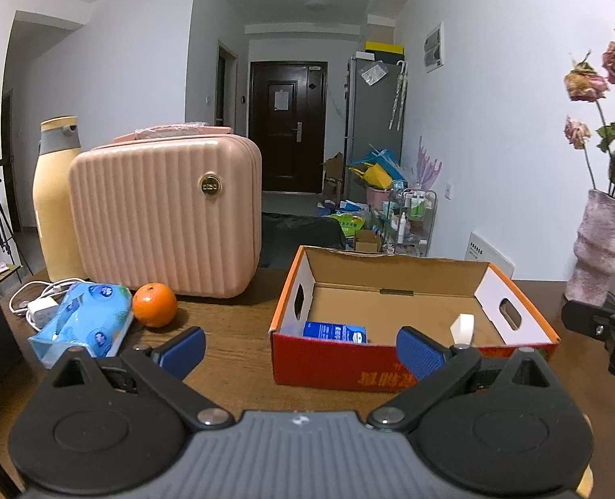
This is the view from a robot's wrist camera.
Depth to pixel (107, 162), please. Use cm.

Close to 33.7 centimetres.

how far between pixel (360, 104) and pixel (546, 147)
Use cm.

About 212.6 centimetres apart.

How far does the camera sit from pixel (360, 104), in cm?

260.2 centimetres from the camera.

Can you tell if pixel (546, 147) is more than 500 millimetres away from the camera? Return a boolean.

true

